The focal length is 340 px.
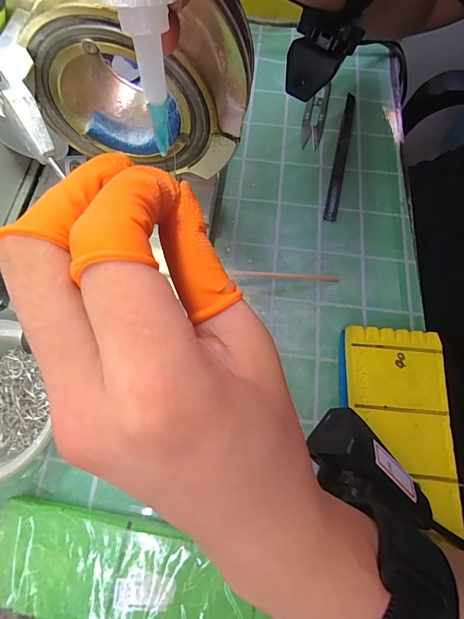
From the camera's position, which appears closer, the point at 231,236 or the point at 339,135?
the point at 231,236

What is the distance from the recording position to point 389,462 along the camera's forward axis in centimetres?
19.5

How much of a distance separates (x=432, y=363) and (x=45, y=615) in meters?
0.29

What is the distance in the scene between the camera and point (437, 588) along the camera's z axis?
0.14 m

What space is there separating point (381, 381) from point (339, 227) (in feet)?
0.46

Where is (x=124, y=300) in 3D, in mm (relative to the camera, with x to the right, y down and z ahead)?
(-26, -2, 81)

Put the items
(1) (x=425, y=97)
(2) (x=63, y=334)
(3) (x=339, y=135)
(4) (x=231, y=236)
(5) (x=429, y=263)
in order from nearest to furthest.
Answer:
1. (2) (x=63, y=334)
2. (4) (x=231, y=236)
3. (3) (x=339, y=135)
4. (5) (x=429, y=263)
5. (1) (x=425, y=97)

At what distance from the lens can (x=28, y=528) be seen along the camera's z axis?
226mm

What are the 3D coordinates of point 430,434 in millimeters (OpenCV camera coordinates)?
(133, 83, 241)

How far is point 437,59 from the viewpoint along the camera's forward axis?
0.42 meters

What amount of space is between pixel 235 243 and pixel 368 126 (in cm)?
19.6

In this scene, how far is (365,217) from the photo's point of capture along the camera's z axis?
31.6 centimetres

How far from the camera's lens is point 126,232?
0.282 ft

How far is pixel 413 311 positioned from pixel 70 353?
0.28m

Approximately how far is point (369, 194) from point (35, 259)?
31.4 cm

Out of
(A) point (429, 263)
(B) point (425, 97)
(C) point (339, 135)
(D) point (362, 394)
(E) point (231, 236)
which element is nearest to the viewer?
(D) point (362, 394)

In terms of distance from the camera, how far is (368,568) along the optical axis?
131 millimetres

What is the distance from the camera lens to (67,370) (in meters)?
0.09

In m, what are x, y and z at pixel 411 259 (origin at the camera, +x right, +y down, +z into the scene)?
(0.158, -0.045, 0.304)

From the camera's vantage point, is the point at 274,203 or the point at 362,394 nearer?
the point at 362,394

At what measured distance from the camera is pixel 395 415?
9.53 inches

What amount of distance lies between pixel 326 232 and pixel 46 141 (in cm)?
23.9

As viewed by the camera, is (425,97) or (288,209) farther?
(425,97)
